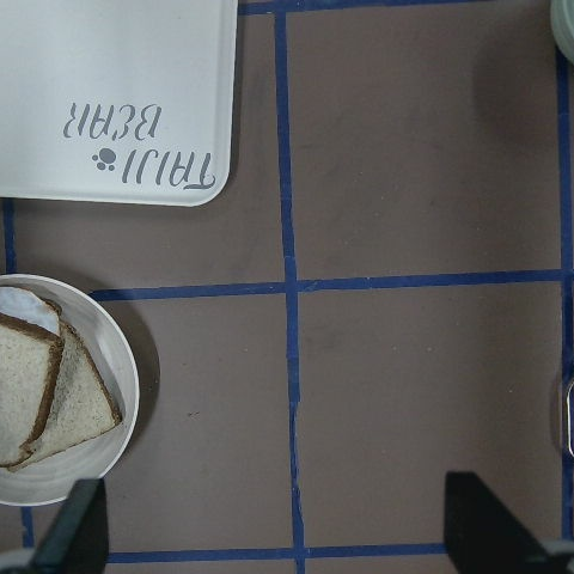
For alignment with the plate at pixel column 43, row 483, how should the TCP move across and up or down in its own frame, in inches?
Left by 7.0 in; down by 5.9 in.

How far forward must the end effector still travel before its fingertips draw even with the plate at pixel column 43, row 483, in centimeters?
Approx. 31.2 cm.

